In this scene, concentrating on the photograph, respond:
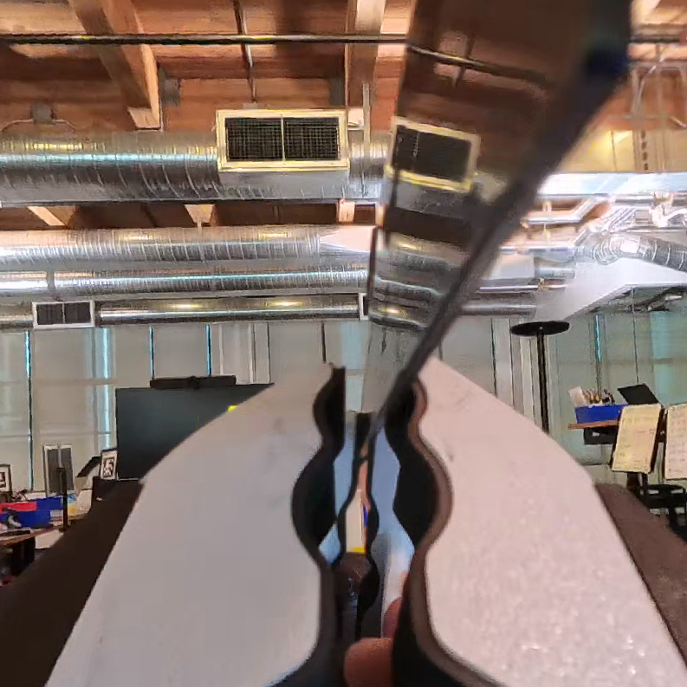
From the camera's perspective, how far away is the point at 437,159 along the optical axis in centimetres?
8.6

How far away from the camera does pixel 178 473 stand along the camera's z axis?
96 millimetres

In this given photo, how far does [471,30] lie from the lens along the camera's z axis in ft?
0.243

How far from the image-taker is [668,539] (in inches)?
3.22

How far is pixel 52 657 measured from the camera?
0.070 meters

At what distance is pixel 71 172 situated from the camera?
12.982ft

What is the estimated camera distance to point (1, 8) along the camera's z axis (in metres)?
3.848

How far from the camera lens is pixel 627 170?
4088mm

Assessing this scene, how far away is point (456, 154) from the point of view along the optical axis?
0.078 metres
